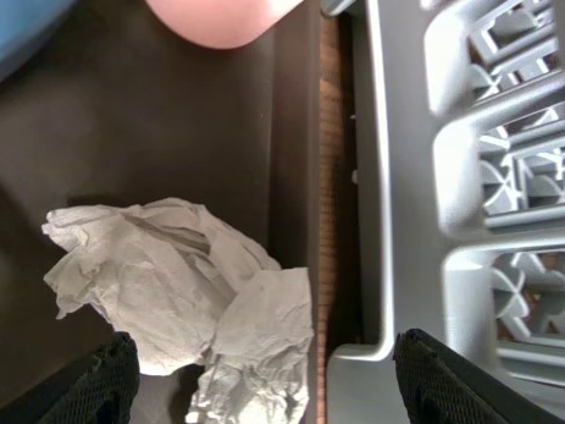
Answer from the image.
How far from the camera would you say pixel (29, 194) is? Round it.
That's 0.12 m.
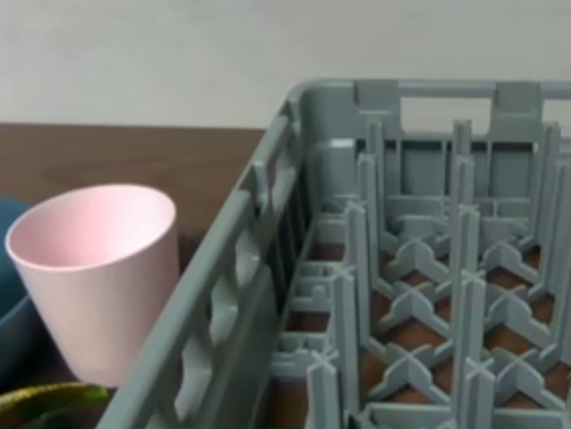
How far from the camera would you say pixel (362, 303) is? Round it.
That's 0.36 m.
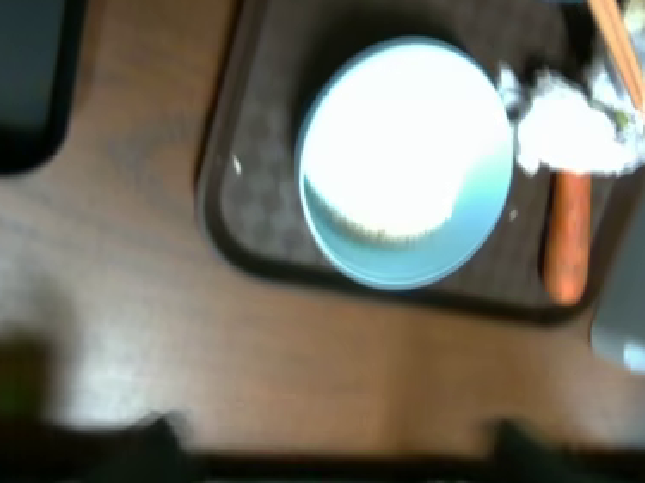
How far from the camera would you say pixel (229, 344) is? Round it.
That's 0.31 m.
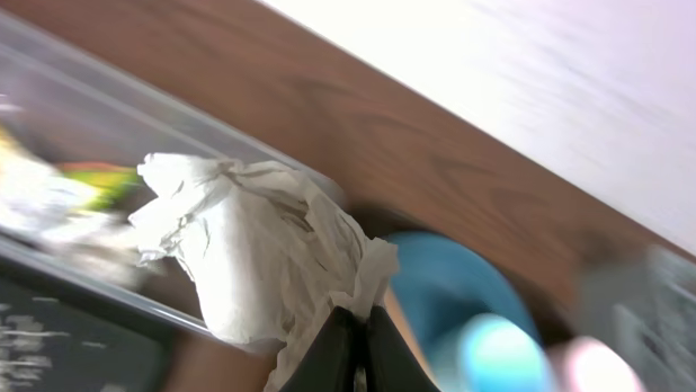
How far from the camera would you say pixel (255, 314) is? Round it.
That's 0.13 m.
